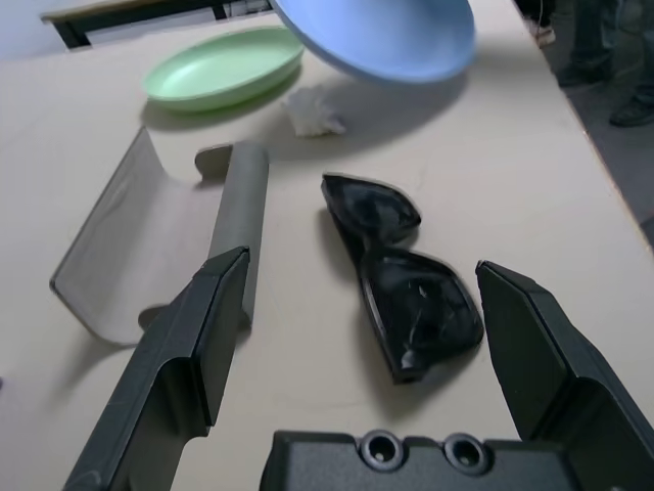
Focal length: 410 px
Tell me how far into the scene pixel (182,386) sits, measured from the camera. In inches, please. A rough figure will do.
3 in
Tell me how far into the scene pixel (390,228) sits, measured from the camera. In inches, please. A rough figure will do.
9 in
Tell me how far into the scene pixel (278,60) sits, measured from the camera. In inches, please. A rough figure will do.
19 in
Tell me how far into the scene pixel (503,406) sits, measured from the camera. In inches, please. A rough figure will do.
6 in
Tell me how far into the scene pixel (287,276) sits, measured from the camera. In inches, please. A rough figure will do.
9 in
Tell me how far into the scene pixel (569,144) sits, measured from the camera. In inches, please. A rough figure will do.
11 in
